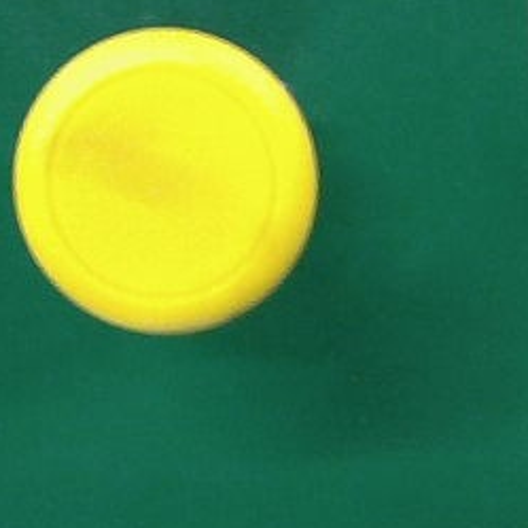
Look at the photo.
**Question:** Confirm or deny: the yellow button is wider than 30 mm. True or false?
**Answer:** True

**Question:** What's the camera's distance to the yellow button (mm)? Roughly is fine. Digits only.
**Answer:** 151

